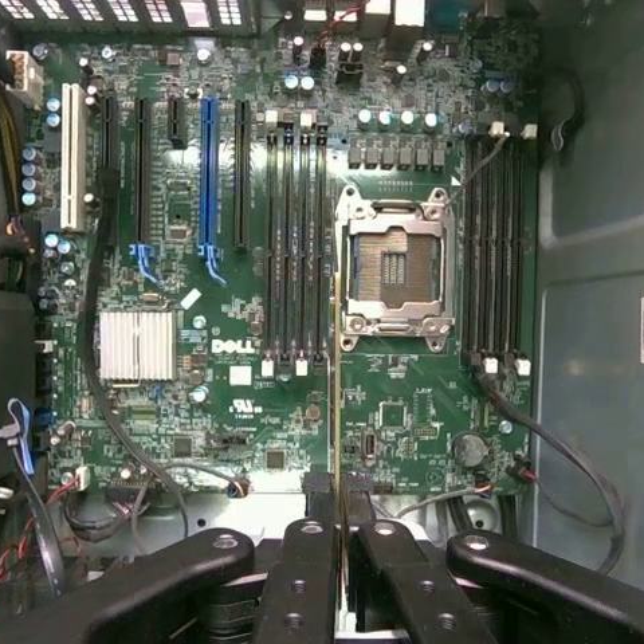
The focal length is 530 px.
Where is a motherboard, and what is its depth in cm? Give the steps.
Location: (322, 200)
Edges: (43, 256), (533, 256)
Size in the image = 533 - 43 = 490 px
Physical size ≈ 30.7 cm
Depth = focal length · physical size / size in the image = 530 · 30.7 / 490 = 33.2 cm
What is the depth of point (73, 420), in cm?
33.2
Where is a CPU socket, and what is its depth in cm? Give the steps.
Location: (393, 242)
Edges: (395, 200), (395, 336)
Size in the image = 336 - 200 = 136 px
Physical size ≈ 8.5 cm
Depth = focal length · physical size / size in the image = 530 · 8.5 / 136 = 33.1 cm
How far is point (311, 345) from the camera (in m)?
0.33
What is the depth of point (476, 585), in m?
0.10
